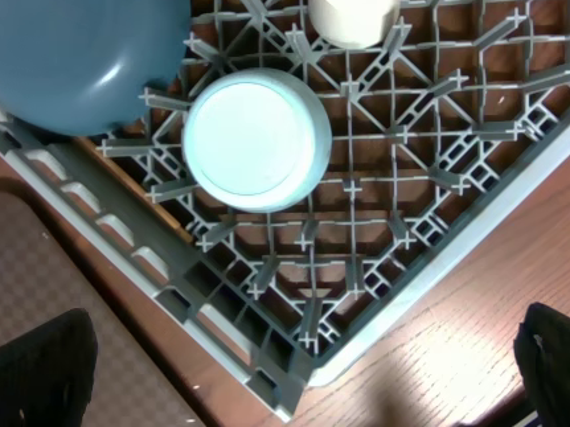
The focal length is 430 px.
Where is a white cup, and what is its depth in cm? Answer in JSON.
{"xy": [257, 136], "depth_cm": 30.9}
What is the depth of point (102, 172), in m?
0.395
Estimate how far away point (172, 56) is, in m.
0.338
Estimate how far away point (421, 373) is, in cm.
41.6
